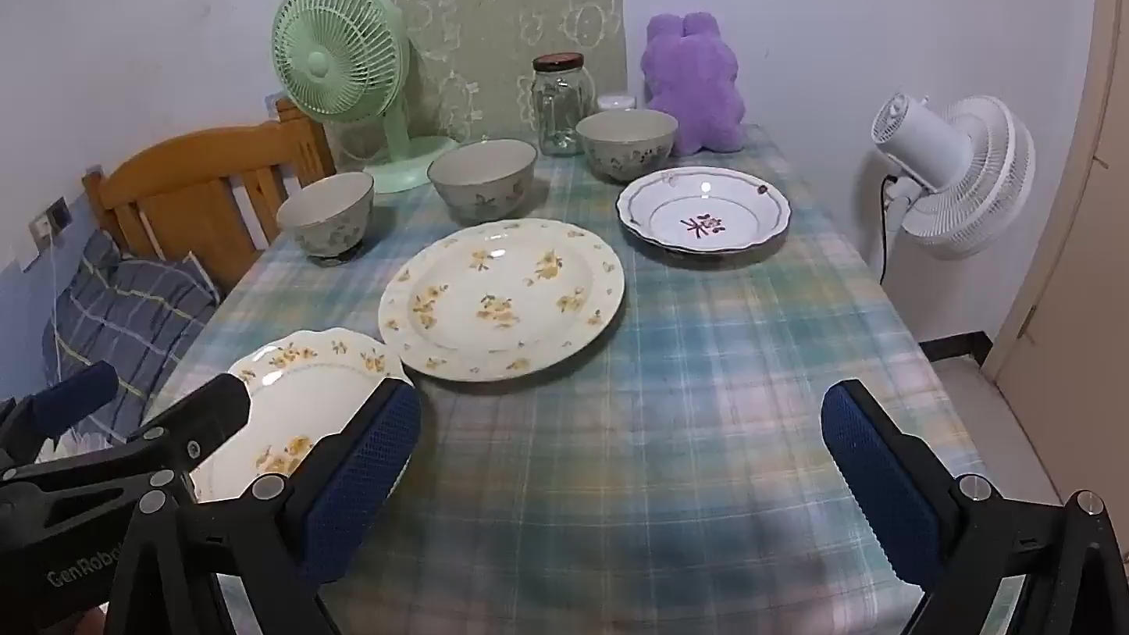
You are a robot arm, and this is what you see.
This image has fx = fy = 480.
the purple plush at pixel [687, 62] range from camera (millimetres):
627
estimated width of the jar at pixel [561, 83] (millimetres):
84
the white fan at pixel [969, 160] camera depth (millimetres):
589
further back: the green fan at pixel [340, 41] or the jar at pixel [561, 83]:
jar
